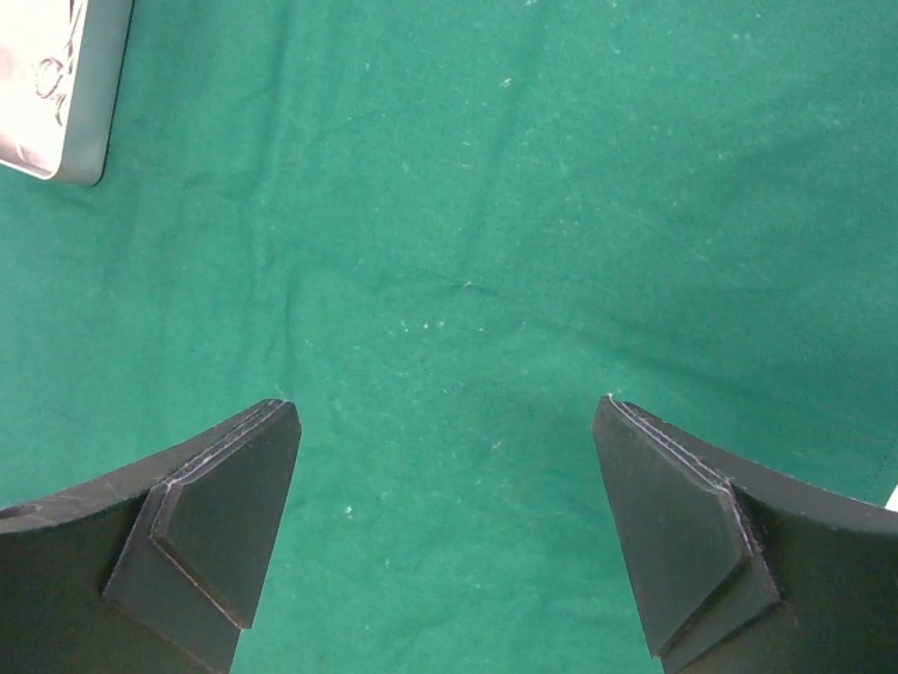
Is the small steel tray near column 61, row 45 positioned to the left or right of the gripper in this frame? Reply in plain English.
Confirmed: left.
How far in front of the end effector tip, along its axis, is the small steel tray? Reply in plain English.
302 millimetres more.
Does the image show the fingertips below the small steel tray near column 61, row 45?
Yes.
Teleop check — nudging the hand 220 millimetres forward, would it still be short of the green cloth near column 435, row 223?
no
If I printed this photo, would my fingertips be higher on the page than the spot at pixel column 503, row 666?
Yes.
